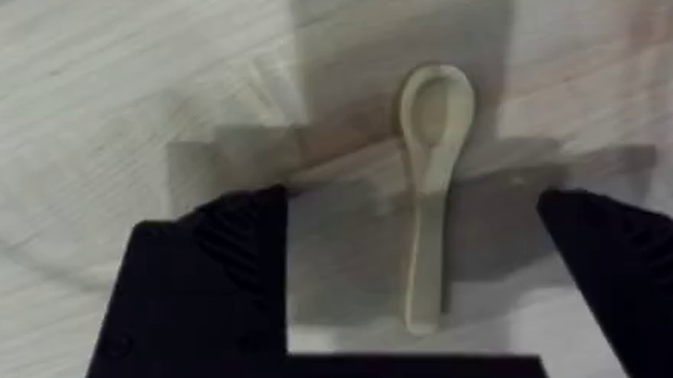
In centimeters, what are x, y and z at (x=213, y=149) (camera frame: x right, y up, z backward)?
(-4.5, 1.4, -19.8)

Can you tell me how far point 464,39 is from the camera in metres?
0.191

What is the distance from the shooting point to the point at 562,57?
19.7 cm

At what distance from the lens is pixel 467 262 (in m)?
0.228

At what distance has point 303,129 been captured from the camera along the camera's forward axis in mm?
198

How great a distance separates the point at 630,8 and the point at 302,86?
113mm

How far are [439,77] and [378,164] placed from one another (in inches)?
1.49

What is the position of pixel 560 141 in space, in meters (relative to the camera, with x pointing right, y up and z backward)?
(0.081, 0.018, -0.210)

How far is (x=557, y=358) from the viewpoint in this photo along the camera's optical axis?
0.830ft

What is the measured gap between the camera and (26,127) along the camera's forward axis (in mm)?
187

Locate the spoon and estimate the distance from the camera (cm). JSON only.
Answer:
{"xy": [430, 196], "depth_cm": 21.4}

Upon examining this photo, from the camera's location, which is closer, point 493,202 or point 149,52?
point 149,52

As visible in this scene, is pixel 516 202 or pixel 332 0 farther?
pixel 516 202

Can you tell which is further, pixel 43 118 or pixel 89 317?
pixel 89 317

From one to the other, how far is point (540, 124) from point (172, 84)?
0.132 metres

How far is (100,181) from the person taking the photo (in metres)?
0.198

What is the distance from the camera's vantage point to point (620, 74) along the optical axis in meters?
0.202
